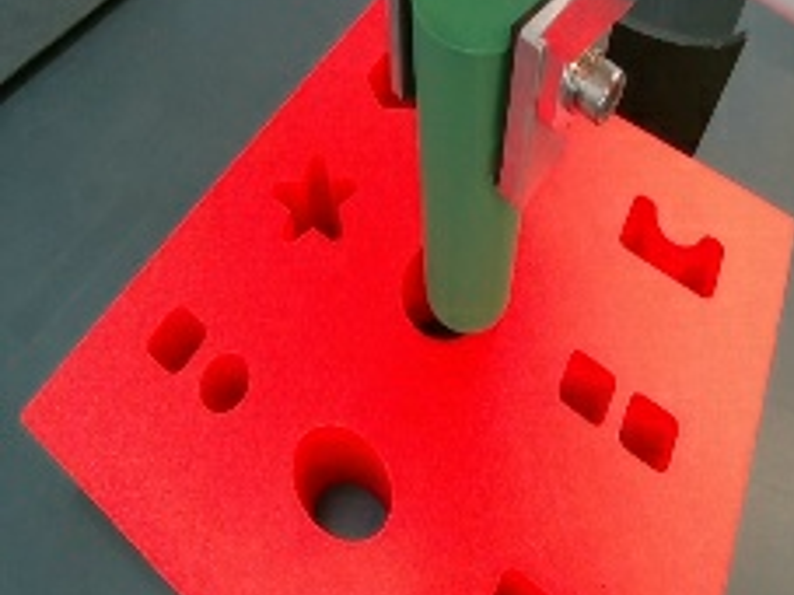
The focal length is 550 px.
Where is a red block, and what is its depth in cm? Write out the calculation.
Pixel: (575, 467)
Endpoints: (164, 242), (729, 558)
Span in pixels = √((729 - 164)² + (558 - 242)²) = 647 px
Physical span ≈ 22.8 cm
Depth = focal length × physical span / span in pixels = 550 × 22.8 / 647 = 19.4 cm
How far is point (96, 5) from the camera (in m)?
0.358
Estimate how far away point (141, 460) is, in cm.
18.7
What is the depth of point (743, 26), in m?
0.386
